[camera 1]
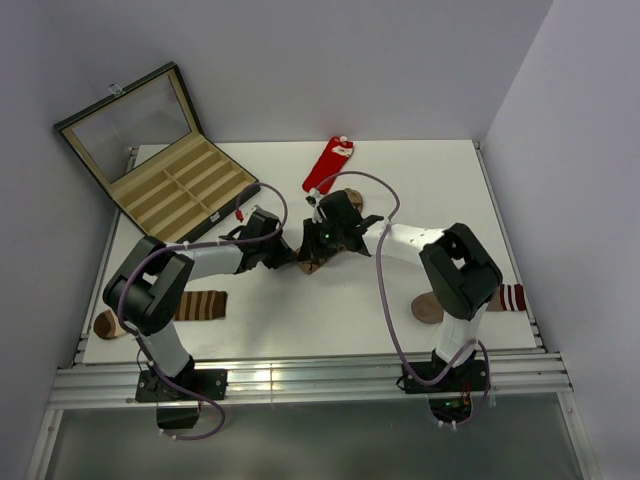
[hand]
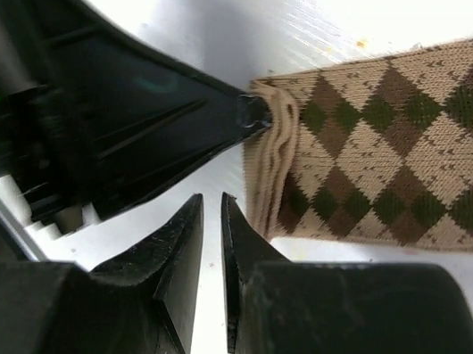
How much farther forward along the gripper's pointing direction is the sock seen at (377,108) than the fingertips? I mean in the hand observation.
It's 0.022 metres.
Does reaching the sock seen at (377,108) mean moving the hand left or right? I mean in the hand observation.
right
